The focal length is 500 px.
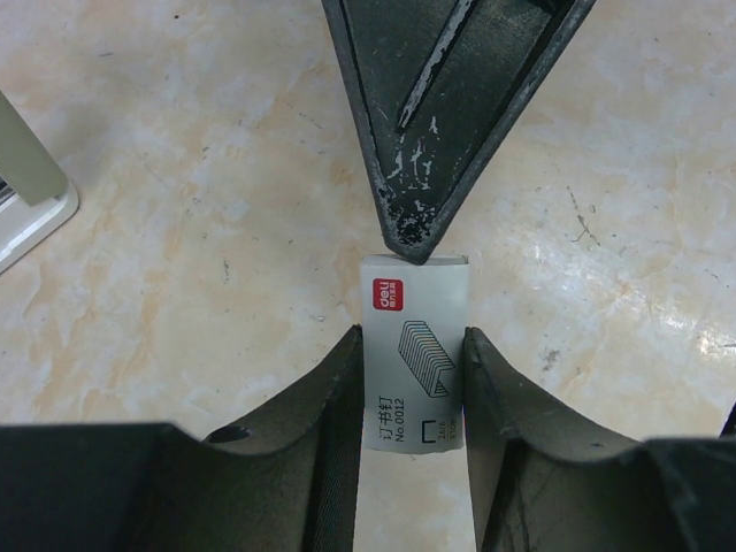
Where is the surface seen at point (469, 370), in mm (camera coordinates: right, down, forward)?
(25, 23, 120)

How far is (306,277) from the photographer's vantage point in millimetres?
241

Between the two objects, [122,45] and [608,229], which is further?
[122,45]

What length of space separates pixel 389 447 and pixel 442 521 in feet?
0.302

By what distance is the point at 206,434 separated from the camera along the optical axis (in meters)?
0.232

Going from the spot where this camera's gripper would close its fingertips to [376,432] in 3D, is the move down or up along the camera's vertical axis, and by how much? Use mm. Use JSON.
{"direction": "down", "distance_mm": 24}

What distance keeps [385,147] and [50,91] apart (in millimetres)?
246

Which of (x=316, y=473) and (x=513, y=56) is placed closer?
(x=316, y=473)

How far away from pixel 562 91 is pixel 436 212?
15.7 centimetres

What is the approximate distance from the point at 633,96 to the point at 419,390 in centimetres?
19.8

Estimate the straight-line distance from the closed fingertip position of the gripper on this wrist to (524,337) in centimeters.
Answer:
9.1

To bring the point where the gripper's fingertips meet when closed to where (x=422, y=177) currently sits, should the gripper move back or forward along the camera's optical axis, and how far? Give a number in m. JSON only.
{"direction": "back", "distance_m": 0.020}

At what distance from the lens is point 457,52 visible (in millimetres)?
120

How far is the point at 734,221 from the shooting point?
8.48 inches

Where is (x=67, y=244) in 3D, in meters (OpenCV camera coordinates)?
(-0.150, -0.016, 0.263)

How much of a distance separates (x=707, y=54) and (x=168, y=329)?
0.986 feet

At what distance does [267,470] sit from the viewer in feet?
0.154

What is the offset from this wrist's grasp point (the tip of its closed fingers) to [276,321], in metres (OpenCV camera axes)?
(-0.057, 0.002, 0.090)

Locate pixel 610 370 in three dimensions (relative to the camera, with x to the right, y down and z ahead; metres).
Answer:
(0.107, 0.042, 0.210)

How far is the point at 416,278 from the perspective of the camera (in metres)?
0.132

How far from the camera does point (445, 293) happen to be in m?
0.130

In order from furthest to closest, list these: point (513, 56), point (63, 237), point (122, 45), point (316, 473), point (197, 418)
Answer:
point (122, 45) → point (63, 237) → point (197, 418) → point (513, 56) → point (316, 473)

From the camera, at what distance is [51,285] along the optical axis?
0.260m

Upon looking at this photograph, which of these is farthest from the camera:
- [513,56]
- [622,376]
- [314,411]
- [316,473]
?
[622,376]

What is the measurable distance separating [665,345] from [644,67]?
0.461 feet

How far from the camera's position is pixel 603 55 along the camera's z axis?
0.243 meters

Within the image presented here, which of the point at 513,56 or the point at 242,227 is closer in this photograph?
the point at 513,56
